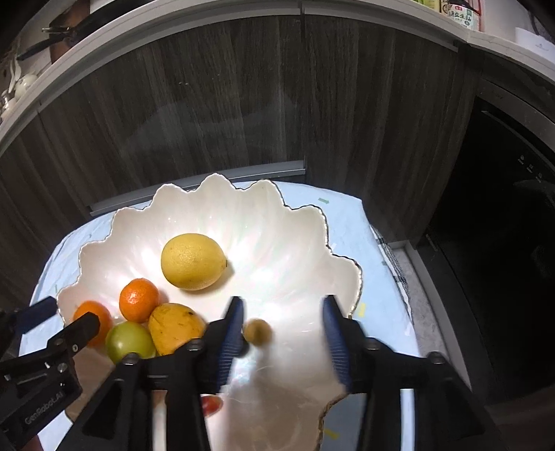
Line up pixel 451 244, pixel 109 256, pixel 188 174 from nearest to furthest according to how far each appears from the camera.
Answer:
pixel 109 256, pixel 188 174, pixel 451 244

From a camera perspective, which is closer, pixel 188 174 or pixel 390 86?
pixel 390 86

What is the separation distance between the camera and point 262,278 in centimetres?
21.5

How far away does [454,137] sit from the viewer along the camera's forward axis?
40.9 cm

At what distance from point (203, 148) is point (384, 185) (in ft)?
1.470

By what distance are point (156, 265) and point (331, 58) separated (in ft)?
1.398

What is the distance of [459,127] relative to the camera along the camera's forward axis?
383 mm

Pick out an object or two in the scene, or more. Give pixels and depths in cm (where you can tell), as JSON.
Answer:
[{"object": "small red fruit", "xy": [210, 406], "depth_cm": 12.4}, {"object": "lemon", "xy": [193, 262], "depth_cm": 18.2}, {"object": "bowl", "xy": [309, 228], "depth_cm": 18.9}, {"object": "dark appliance", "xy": [517, 246]}, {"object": "small brown fruit", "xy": [256, 331], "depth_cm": 16.4}]

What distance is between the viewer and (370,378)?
5.9cm

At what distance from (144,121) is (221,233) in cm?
31.6

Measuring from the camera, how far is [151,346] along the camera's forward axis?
0.148 m

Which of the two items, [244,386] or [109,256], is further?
[109,256]

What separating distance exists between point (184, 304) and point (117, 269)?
96 millimetres

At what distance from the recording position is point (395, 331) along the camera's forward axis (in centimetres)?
16.3

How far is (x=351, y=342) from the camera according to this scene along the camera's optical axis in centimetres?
7.7

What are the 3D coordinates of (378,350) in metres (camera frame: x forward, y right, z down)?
(0.069, 0.038, 0.046)

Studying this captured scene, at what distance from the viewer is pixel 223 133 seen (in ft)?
1.339

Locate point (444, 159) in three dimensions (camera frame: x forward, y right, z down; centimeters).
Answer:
(46.4, 44.3, -18.9)
